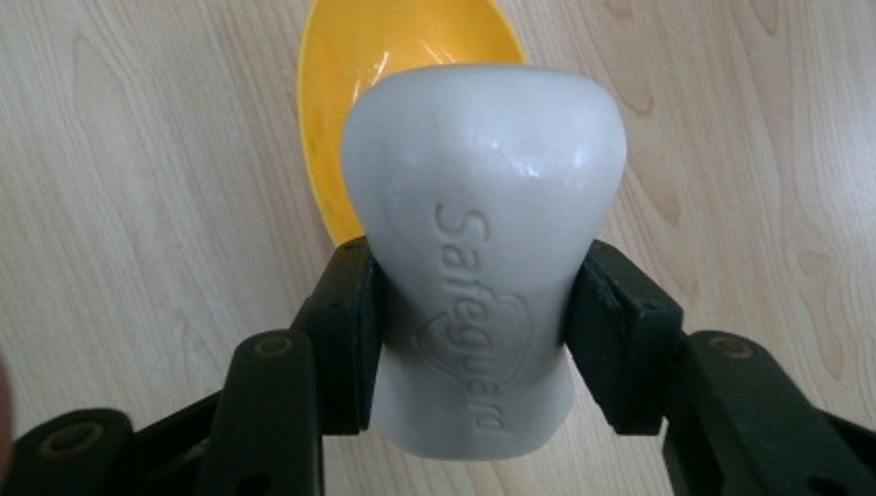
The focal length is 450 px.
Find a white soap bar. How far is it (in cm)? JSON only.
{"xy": [484, 145], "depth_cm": 7.1}
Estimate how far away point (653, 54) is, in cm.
19.4
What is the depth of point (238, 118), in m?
0.191
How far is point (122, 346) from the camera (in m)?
0.198
